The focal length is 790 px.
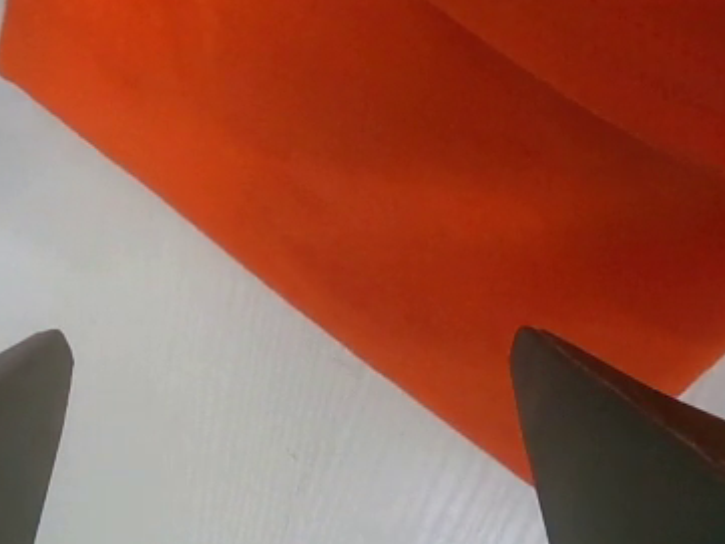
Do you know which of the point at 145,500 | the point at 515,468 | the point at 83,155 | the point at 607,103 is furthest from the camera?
the point at 145,500

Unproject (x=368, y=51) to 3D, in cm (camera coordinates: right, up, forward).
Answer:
(0.1, 4.9, 17.4)

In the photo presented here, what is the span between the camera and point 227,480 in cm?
26.7

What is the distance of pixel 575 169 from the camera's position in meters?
0.166

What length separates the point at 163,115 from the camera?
20.5cm

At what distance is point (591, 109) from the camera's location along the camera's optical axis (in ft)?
0.526

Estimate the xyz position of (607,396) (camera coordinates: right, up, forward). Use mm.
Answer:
(34, -17, 112)

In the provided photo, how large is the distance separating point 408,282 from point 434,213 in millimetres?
18

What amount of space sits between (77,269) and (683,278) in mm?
192

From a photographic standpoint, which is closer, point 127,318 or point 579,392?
point 579,392

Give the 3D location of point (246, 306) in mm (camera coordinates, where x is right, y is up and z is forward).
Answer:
(-36, -10, 236)

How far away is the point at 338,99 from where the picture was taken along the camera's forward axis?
181 mm

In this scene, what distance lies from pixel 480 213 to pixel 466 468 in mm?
82

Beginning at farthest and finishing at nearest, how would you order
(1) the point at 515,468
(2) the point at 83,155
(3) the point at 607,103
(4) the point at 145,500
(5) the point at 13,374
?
(4) the point at 145,500, (2) the point at 83,155, (1) the point at 515,468, (3) the point at 607,103, (5) the point at 13,374

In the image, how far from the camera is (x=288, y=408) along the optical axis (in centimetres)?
24.4

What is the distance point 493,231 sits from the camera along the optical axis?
0.582ft

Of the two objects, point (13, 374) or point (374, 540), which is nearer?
point (13, 374)

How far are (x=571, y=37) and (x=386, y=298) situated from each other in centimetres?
7.3

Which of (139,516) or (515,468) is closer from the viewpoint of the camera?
(515,468)

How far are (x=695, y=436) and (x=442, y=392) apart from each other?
10.0cm

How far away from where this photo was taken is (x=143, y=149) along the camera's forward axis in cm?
21.3

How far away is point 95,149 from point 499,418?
14.8cm

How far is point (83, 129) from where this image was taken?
22.0cm
